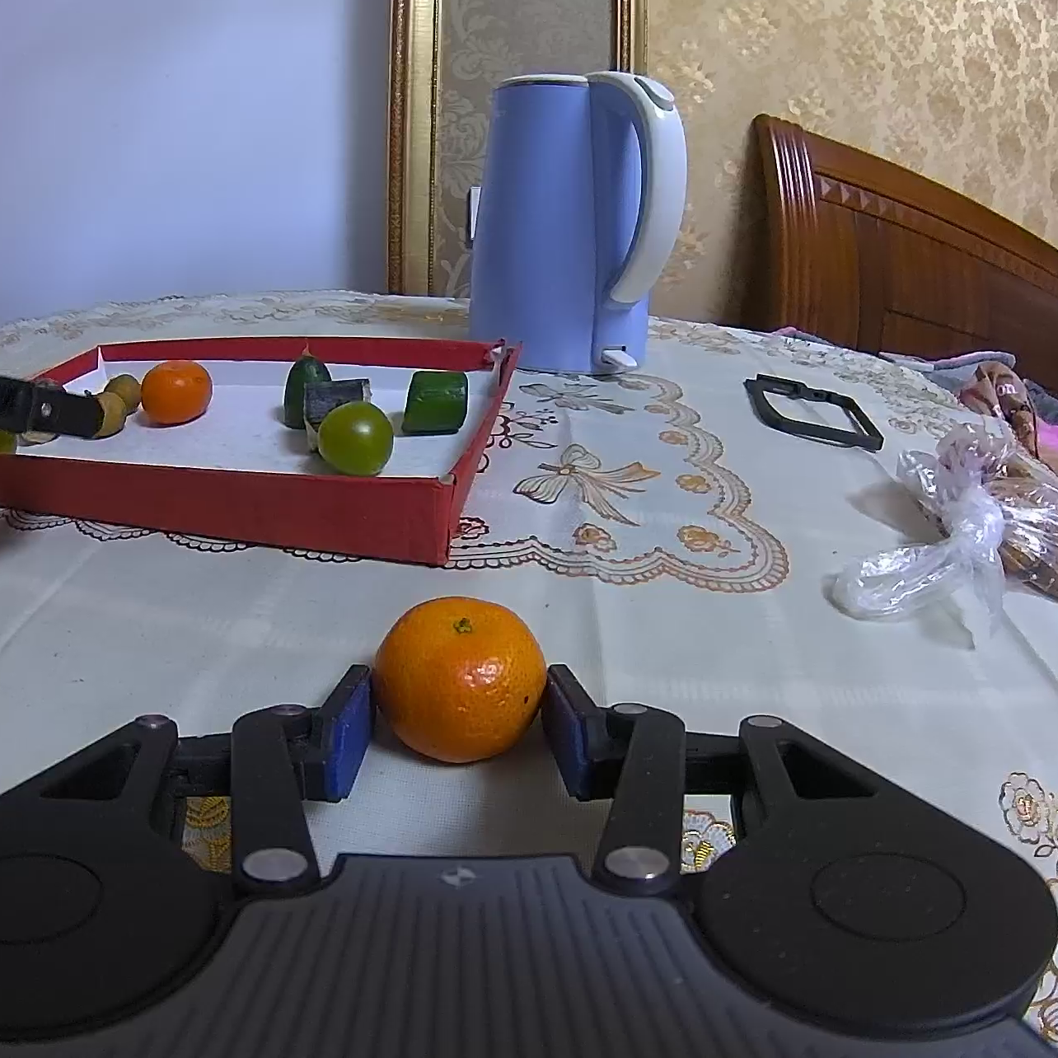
estimated width of the loose orange seen at (460, 677): 3.8 cm
greater camera distance (the loose orange seen at (460, 677), the wooden headboard seen at (942, 235)): the wooden headboard
d(the wooden headboard seen at (942, 235), the bench seen at (217, 647)): 141.6 cm
